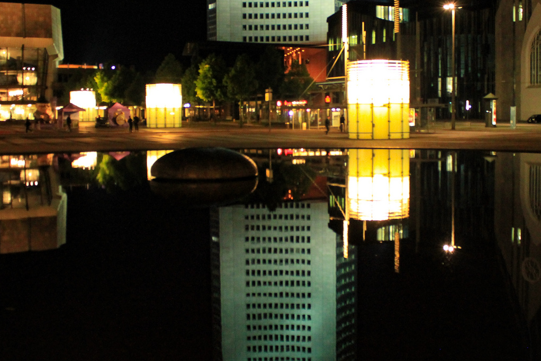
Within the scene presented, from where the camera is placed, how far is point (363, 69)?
3567 centimetres

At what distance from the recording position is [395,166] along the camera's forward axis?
71.9 feet

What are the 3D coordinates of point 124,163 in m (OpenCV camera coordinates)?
(-5.16, -0.60, 24.62)

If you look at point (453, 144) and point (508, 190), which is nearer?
point (508, 190)

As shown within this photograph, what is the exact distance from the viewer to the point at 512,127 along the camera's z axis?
5822 cm

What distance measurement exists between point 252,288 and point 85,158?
2135 cm

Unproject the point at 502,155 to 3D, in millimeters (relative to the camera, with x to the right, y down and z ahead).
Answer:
(8874, -953, 26351)

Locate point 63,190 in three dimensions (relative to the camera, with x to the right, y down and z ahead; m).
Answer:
(-4.94, 0.22, 16.64)

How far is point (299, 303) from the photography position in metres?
6.78

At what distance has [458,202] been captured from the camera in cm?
1379

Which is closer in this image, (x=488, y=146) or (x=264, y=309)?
(x=264, y=309)

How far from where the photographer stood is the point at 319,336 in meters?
5.92

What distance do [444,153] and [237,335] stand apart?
23707mm

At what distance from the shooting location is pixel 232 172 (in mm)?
17512

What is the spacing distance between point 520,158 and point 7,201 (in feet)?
58.5

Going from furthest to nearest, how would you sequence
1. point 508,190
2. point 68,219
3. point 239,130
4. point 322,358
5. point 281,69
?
point 281,69
point 239,130
point 508,190
point 68,219
point 322,358

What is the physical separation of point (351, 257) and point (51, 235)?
483cm

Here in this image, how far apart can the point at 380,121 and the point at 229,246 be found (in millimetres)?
28145

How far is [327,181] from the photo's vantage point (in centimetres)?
1809

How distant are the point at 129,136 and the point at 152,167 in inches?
1074

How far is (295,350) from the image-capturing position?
5689 millimetres

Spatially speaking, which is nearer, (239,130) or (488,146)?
(488,146)

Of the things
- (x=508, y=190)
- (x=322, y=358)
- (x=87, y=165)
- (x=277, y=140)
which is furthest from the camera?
(x=277, y=140)
